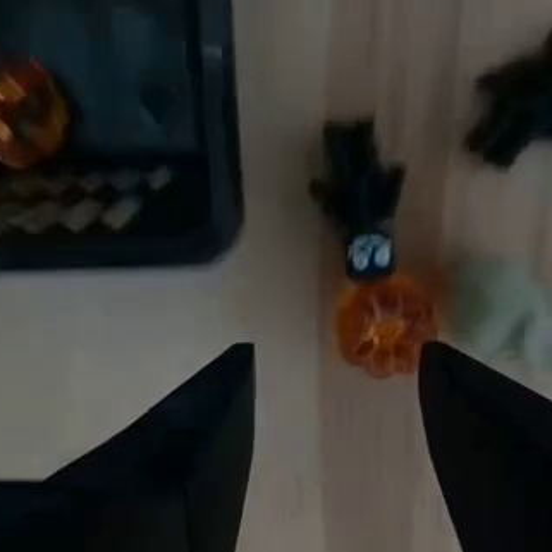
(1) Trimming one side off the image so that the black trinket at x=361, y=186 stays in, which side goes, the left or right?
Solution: Left
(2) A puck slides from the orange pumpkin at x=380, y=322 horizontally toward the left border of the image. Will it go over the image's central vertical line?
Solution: Yes
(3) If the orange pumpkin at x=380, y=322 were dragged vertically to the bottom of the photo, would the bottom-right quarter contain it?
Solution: Yes
